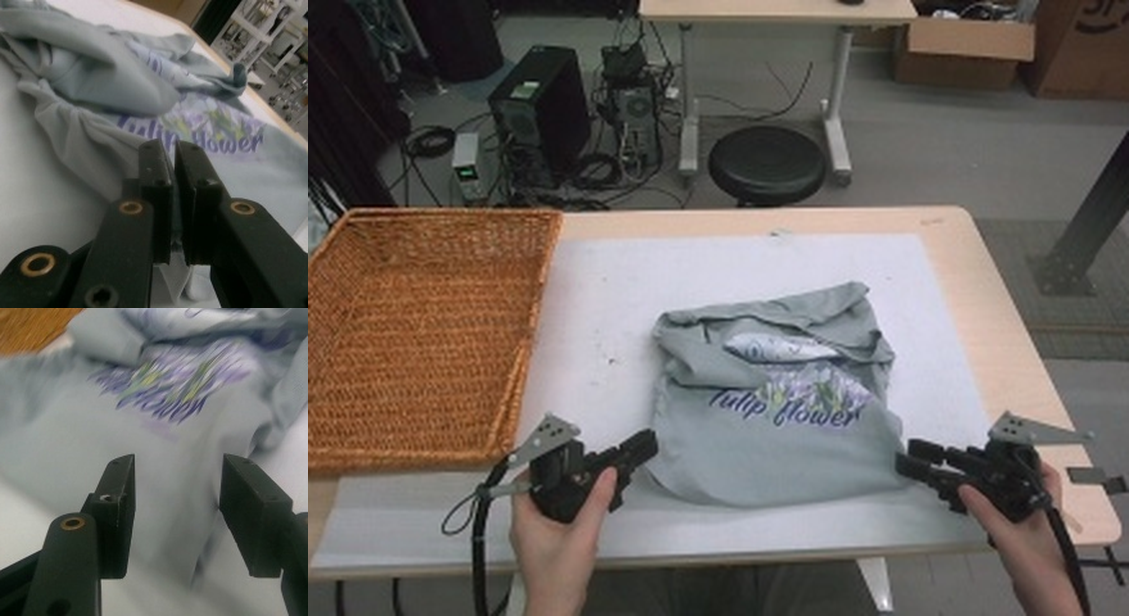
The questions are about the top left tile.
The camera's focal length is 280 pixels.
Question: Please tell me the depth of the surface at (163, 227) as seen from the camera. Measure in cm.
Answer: 8.3

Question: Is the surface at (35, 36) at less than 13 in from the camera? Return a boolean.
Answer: true

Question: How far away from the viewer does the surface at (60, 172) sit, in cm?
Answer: 17.3

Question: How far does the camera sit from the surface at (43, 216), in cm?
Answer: 14.7

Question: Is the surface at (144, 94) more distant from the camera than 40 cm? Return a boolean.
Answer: false

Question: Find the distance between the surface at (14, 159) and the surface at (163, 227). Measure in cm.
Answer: 11.7

